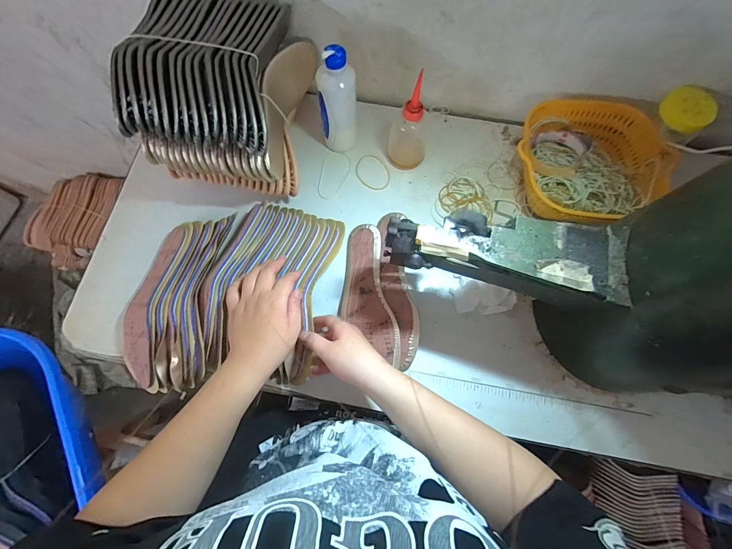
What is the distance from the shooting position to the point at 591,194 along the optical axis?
51.5cm

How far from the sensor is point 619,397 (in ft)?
1.617

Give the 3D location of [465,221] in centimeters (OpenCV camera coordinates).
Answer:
(10.4, -5.6, 37.3)

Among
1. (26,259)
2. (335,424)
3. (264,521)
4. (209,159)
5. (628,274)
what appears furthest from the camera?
(26,259)

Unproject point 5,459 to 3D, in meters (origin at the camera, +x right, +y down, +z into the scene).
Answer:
(-0.516, 0.265, 0.507)

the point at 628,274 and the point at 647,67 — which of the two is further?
the point at 647,67

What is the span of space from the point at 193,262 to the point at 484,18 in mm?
532

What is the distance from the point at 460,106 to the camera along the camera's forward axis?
0.626 m

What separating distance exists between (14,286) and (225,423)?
61.00 inches

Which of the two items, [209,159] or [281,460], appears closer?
[281,460]

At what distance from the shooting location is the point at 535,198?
522mm

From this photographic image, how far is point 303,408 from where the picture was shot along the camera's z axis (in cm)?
53.9

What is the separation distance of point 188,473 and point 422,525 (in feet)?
0.868

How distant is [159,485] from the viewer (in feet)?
1.162

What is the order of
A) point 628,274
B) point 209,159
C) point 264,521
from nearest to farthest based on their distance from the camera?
1. point 264,521
2. point 628,274
3. point 209,159

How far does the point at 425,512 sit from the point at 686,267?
0.301 m

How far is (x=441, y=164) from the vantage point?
610 millimetres

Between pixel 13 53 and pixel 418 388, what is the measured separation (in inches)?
38.17

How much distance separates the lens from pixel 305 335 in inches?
18.28

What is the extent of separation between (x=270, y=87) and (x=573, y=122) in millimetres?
475

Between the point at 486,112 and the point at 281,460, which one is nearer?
the point at 281,460

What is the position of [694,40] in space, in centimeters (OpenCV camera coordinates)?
(42.2, -30.0, 45.4)

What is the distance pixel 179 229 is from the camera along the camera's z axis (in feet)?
1.812
